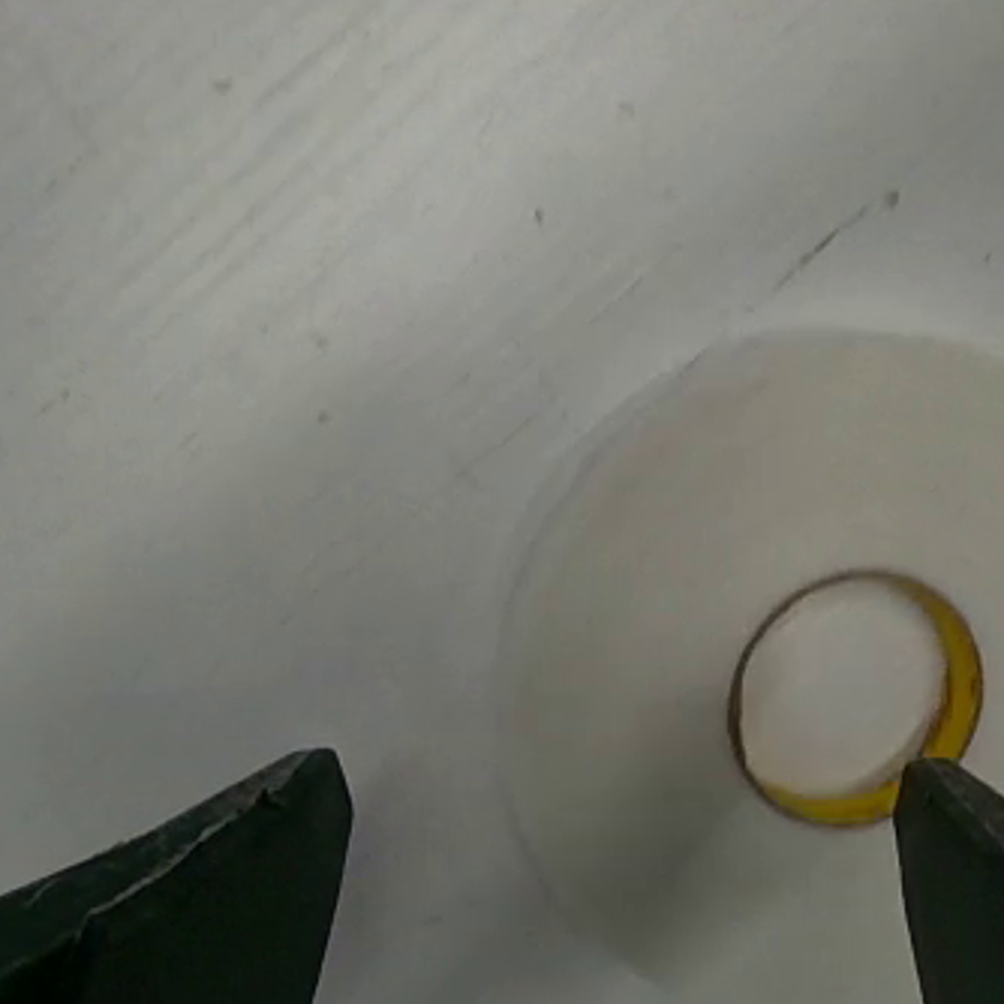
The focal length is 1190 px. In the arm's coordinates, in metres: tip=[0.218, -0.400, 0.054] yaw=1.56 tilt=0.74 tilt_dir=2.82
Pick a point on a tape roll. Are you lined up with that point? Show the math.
Tape roll: at (792, 458)
Where the gripper would land if lowered straight down: (568, 717)
Error right in the image: about 0.035 m
Error up in the image: about 0.038 m
Image right, in the arm's axes = (cos(yaw), sin(yaw)) = (cos(1.56), sin(1.56)) = (0.011, 1.000)
Image up, in the arm's axes = (-sin(yaw), cos(yaw)) = (-1.000, 0.011)
Move = error right * image right + error up * image up = 0.035 * (0.011, 1.000) + 0.038 * (-1.000, 0.011) = (-0.038, 0.035) m
Goal = tip + move = (0.218, -0.400) + (-0.038, 0.035) = (0.180, -0.365) m
Length of the move = sqrt((-0.038)^2 + 0.035^2) = 0.052 m
Lined up (within 0.02 m)? 0.052 >= 0.02, so no
